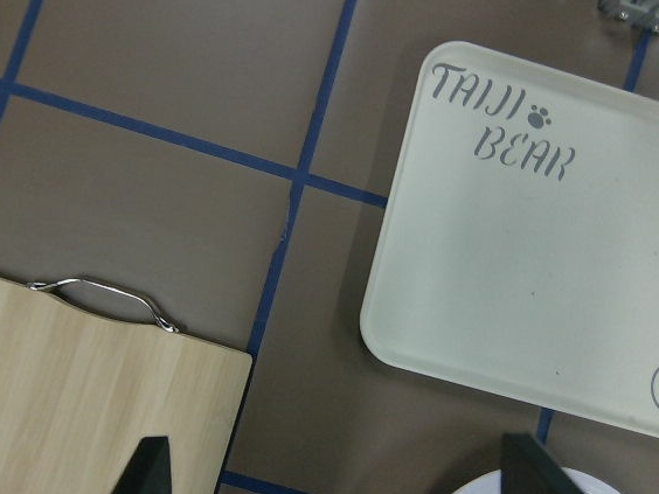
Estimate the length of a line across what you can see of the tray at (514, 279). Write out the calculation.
Actual span ≈ 27.6 cm
Edge pixels: (504, 395), (582, 78)
Span in pixels = √((582 − 504)² + (395 − 78)²) = 326 px
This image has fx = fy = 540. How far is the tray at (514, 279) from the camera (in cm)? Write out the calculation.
Distance = focal length × actual span ÷ span in pixels = 540 × 27.6 ÷ 326 = 45.7 cm
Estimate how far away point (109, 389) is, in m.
0.407
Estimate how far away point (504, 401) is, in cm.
43.0
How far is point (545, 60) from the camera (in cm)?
46.3
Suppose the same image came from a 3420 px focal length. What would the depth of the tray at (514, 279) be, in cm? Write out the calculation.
Distance = focal length × actual span ÷ span in pixels = 3420 × 27.6 ÷ 326 = 289.5 cm
